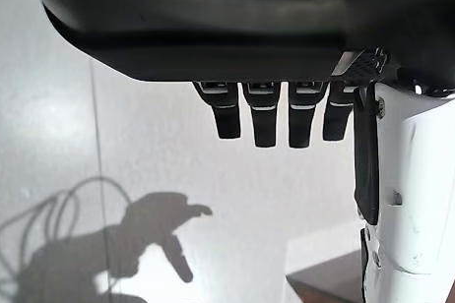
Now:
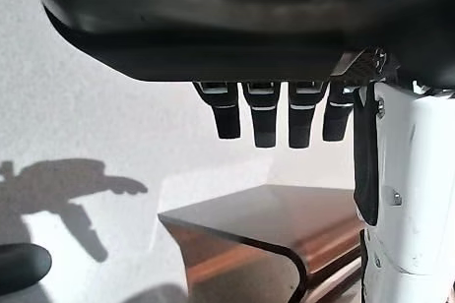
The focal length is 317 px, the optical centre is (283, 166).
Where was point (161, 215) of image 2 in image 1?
[288, 277]
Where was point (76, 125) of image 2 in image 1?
[219, 201]
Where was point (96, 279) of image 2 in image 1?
out of view
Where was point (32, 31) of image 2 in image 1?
[186, 131]
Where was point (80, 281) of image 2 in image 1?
out of view
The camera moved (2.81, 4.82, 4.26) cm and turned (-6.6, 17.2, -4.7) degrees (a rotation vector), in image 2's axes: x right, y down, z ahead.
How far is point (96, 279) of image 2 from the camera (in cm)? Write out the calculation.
Same point in image 1: out of view, so can't triangulate
Depth by eye ≈ 50.1 cm
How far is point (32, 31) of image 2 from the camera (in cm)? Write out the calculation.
Same point in image 1: (186, 131)
Lens distortion: small
Without the rotation = (186, 131) rotated by (6.6, -17.2, 4.7) degrees = (69, 71)
Parallax in y = 71 - 31 = 40 px
Pixels from centre = 71 - 166 = -95 px
Depth = (focal length · move down - pixels from centre · move ahead) / parallax = (317 · 4.82 - (-95) · 4.26) / 40 = (1527.94 - (-404.7)) / 40 = 1932.64 / 40 = 48.3 cm
